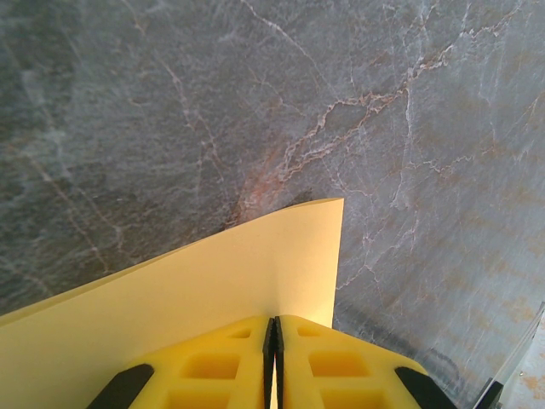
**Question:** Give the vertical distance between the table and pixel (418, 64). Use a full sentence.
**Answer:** Measured up from the table, pixel (418, 64) is at 0.0cm.

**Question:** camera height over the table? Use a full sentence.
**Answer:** The lens's height over the table is 5.7cm.

